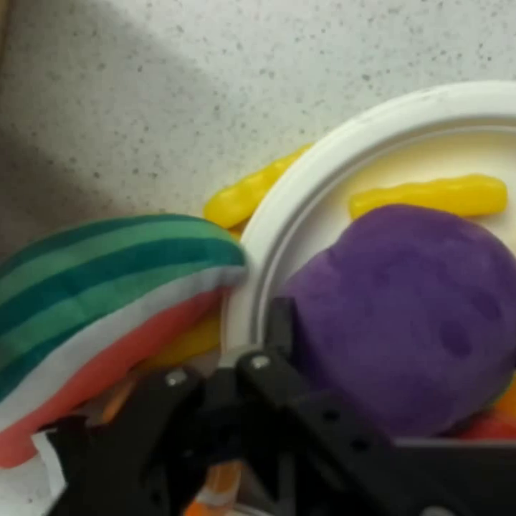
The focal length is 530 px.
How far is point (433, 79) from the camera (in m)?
0.18
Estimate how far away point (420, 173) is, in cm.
17.9
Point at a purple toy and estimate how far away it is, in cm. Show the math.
Pixel: (411, 294)
Opposite edges: (340, 236), (486, 403)
Size in the image = √((486 - 340)² + (403 - 236)²) = 222 px
Actual size ≈ 6.2 cm
Distance = focal length × actual size / size in the image = 530 × 6.2 / 222 = 14.8 cm
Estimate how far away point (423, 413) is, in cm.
14.0
